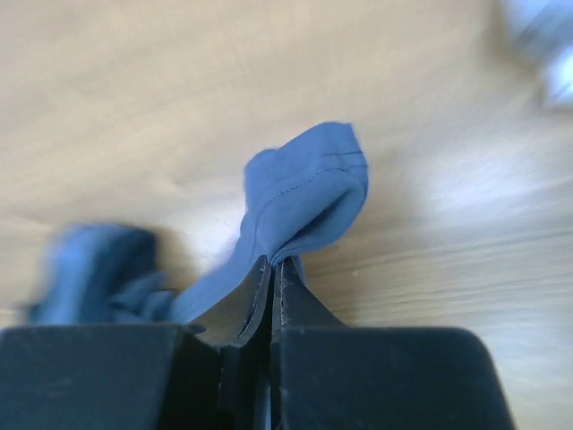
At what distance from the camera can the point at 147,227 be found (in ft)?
0.850

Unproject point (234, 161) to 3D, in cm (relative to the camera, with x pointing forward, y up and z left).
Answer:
(23.7, 3.7, 3.6)

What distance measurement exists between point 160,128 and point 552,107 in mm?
240

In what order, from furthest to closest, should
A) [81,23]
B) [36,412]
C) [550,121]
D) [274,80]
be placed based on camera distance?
[81,23]
[274,80]
[550,121]
[36,412]

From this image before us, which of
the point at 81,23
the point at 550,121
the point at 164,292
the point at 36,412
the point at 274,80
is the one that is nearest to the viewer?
the point at 36,412

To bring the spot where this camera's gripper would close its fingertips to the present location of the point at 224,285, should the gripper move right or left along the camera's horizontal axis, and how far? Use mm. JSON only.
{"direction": "left", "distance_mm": 36}

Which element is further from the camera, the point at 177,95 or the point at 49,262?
the point at 49,262

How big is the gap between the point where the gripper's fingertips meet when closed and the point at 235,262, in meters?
0.086

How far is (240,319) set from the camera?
0.267ft

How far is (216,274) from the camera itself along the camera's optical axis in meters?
0.235

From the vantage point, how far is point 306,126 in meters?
0.221

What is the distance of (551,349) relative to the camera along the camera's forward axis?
187mm

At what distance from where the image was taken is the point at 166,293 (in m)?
0.247

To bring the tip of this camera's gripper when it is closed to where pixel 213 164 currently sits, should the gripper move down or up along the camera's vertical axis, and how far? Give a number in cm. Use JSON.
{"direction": "up", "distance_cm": 5.5}

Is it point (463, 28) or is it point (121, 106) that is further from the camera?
point (121, 106)

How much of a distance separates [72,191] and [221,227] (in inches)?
5.29

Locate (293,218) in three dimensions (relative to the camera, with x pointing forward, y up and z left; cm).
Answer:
(14.7, 0.0, -0.2)

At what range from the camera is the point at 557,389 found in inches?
7.36

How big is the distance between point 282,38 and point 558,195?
0.598 ft

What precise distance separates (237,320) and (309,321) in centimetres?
1.6

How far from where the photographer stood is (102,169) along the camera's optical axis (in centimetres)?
26.9

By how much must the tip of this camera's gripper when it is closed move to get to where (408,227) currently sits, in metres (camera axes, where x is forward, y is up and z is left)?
(0.057, 0.014, -0.076)

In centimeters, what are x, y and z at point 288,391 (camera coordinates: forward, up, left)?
(3.0, -1.5, 0.0)

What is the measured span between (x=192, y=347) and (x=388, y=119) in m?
0.196

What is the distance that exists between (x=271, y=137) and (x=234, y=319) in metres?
0.165

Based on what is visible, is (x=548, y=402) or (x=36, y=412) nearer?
(x=36, y=412)

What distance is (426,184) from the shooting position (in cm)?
20.2
